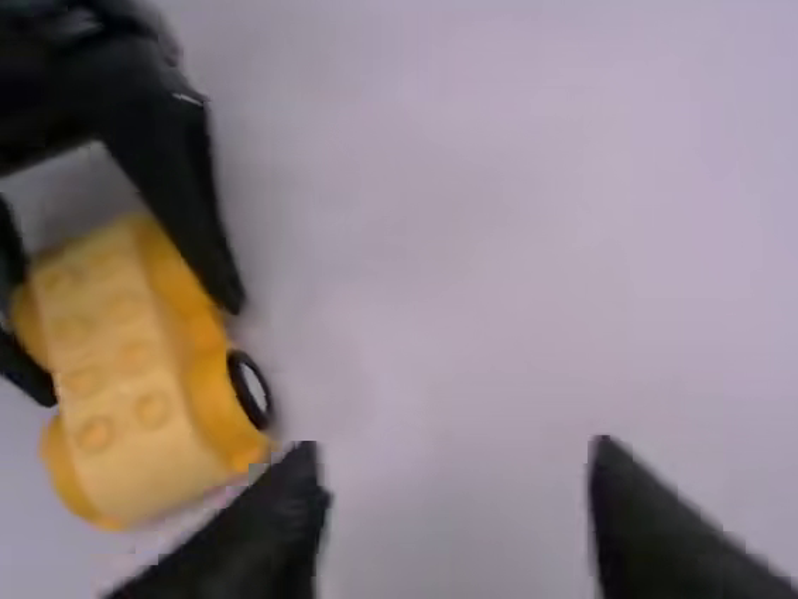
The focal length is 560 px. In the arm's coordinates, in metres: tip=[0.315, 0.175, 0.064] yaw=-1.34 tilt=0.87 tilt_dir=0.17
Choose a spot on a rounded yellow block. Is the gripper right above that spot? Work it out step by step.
Rounded yellow block: pixel (151, 430)
Going straight down, the gripper lands at: (438, 488)
Offset right in the picture ≈ -0.080 m
Offset up in the picture ≈ 0.014 m
Picture right, in the arm's axes = (cos(yaw), sin(yaw)) = (cos(-1.34), sin(-1.34)) = (0.229, -0.973)
Picture up, in the arm's axes = (-sin(yaw), cos(yaw)) = (0.973, 0.229)
Move = offset right × picture right + offset up × picture up = -0.080 × (0.229, -0.973) + 0.014 × (0.973, 0.229) = (-0.005, 0.081) m
Target = tip + move = (0.315, 0.175) + (-0.005, 0.081) = (0.310, 0.256) m
Distance to move = √((-0.005)² + 0.081²) = 0.081 m
Lined up (within 0.02 m)? 0.081 ≥ 0.02, so no
